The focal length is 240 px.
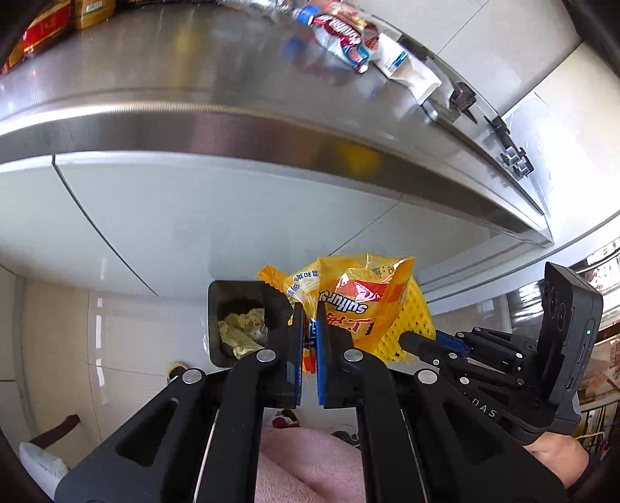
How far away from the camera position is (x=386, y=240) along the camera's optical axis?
1.234ft

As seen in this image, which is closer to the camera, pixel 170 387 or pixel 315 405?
pixel 170 387

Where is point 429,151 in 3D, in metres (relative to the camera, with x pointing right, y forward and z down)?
(0.109, 0.184, -0.089)

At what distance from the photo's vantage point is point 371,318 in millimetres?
140

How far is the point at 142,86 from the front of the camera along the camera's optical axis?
0.299 ft

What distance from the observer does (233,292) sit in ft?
1.909

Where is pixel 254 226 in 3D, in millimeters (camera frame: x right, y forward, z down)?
(-69, 287, -28)

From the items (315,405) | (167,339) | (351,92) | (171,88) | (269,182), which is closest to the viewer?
(171,88)

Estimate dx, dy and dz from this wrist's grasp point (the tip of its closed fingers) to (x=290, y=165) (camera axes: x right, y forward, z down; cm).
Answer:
(-1.3, 2.5, -9.2)

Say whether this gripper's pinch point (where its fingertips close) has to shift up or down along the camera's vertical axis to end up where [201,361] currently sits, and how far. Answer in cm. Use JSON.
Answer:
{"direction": "down", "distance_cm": 35.9}

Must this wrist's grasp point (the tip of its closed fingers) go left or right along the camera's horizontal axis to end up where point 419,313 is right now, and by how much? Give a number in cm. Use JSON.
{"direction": "right", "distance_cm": 8.9}

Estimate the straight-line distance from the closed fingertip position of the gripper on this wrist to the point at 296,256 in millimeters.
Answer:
276

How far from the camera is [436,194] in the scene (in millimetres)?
202

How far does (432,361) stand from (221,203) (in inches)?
9.40

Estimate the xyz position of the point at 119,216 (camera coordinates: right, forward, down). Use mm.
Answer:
(-230, 217, -40)

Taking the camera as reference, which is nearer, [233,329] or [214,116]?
[214,116]

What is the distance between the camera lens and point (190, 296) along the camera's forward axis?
69.7cm

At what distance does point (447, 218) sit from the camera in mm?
324

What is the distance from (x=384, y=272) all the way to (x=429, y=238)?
0.309m

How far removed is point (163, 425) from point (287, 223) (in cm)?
25.5

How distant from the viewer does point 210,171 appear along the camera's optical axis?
0.183 meters

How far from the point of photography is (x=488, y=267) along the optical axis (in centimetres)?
78.5

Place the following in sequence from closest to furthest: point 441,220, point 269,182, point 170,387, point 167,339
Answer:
point 170,387 < point 269,182 < point 441,220 < point 167,339

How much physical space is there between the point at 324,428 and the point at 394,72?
109.1 centimetres

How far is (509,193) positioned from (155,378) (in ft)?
3.560

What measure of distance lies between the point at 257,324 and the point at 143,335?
0.450 meters

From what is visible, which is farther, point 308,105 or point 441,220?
point 441,220
